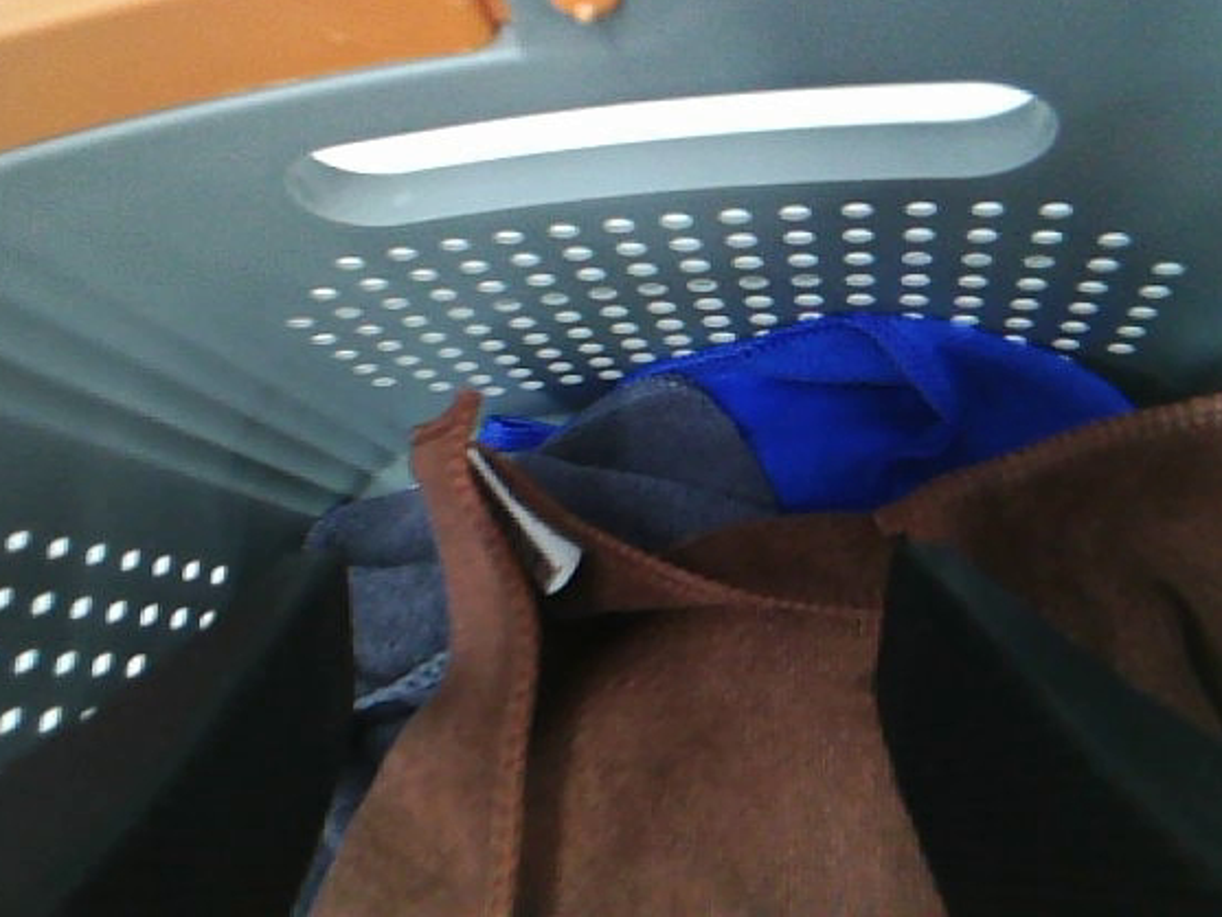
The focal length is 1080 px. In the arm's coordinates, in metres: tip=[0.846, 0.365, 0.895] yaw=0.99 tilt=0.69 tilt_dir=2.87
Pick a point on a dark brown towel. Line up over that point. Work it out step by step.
Dark brown towel: at (725, 742)
Where the gripper would land: (712, 643)
Error right in the image ≈ 0.002 m
Error up in the image ≈ -0.016 m
Image right, in the arm's axes = (cos(yaw), sin(yaw)) = (cos(0.99), sin(0.99)) = (0.549, 0.836)
Image up, in the arm's axes = (-sin(yaw), cos(yaw)) = (-0.836, 0.549)
Move = error right × image right + error up × image up = 0.002 × (0.549, 0.836) + (-0.016) × (-0.836, 0.549) = (0.014, -0.007) m
Target = tip + move = (0.846, 0.365) + (0.014, -0.007) = (0.860, 0.358) m
Distance to move = √(0.014² + (-0.007)²) = 0.016 m
Already lined up (within 0.02 m)? 0.016 < 0.02, so yes
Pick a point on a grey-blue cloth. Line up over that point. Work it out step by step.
Grey-blue cloth: at (389, 619)
Where the gripper would land: (712, 643)
Error right in the image ≈ -0.075 m
Error up in the image ≈ 0.005 m
Image right, in the arm's axes = (cos(yaw), sin(yaw)) = (cos(0.99), sin(0.99)) = (0.549, 0.836)
Image up, in the arm's axes = (-sin(yaw), cos(yaw)) = (-0.836, 0.549)
Move = error right × image right + error up × image up = -0.075 × (0.549, 0.836) + 0.005 × (-0.836, 0.549) = (-0.045, -0.060) m
Target = tip + move = (0.846, 0.365) + (-0.045, -0.060) = (0.801, 0.305) m
Distance to move = √((-0.045)² + (-0.060)²) = 0.075 m
Already lined up (within 0.02 m)? 0.075 ≥ 0.02, so no
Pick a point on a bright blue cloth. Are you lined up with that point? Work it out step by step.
Bright blue cloth: at (880, 402)
Where the gripper would land: (712, 643)
Error right in the image ≈ 0.034 m
Error up in the image ≈ 0.052 m
Image right, in the arm's axes = (cos(yaw), sin(yaw)) = (cos(0.99), sin(0.99)) = (0.549, 0.836)
Image up, in the arm's axes = (-sin(yaw), cos(yaw)) = (-0.836, 0.549)
Move = error right × image right + error up × image up = 0.034 × (0.549, 0.836) + 0.052 × (-0.836, 0.549) = (-0.025, 0.057) m
Target = tip + move = (0.846, 0.365) + (-0.025, 0.057) = (0.821, 0.422) m
Distance to move = √((-0.025)² + 0.057²) = 0.062 m
Lined up (within 0.02 m)? 0.062 ≥ 0.02, so no
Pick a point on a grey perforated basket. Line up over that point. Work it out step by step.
Grey perforated basket: at (839, 20)
Where the gripper would land: (712, 643)
Error right in the image ≈ 0.029 m
Error up in the image ≈ 0.075 m
Image right, in the arm's axes = (cos(yaw), sin(yaw)) = (cos(0.99), sin(0.99)) = (0.549, 0.836)
Image up, in the arm's axes = (-sin(yaw), cos(yaw)) = (-0.836, 0.549)
Move = error right × image right + error up × image up = 0.029 × (0.549, 0.836) + 0.075 × (-0.836, 0.549) = (-0.047, 0.065) m
Target = tip + move = (0.846, 0.365) + (-0.047, 0.065) = (0.799, 0.430) m
Distance to move = √((-0.047)² + 0.065²) = 0.080 m
Already lined up (within 0.02 m)? 0.080 ≥ 0.02, so no
